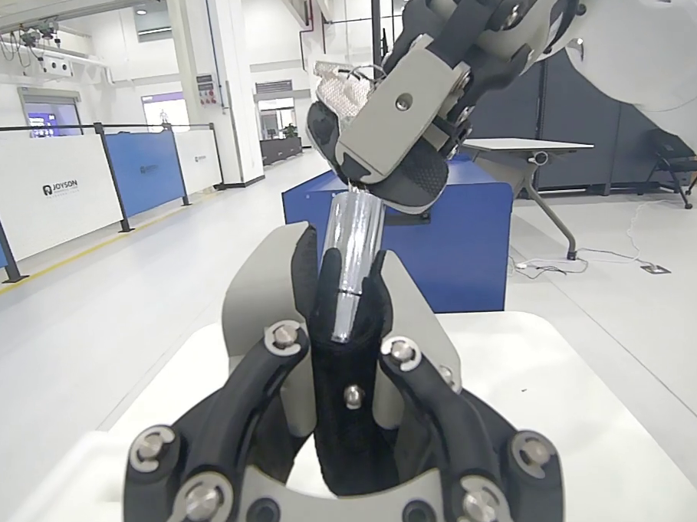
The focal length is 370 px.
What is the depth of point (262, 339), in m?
0.090
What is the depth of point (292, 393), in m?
0.089
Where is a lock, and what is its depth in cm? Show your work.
Location: (355, 231)
Endpoints: (336, 340), (361, 190)
Size in pixels = √((361 - 336)² + (340 - 190)²) = 152 px
True size ≈ 4.9 cm
Distance = focal length · true size / size in pixels = 370 · 4.9 / 152 = 11.9 cm
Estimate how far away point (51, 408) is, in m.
1.368
